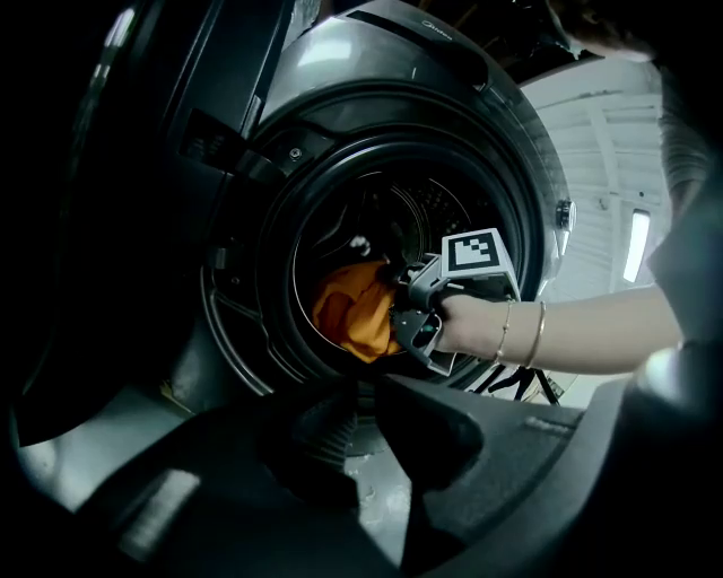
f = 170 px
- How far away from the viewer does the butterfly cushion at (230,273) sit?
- No butterfly cushion in view, so I can't say.
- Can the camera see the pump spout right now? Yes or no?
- no
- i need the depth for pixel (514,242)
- I'd say 0.198 m.
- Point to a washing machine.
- (340,148)
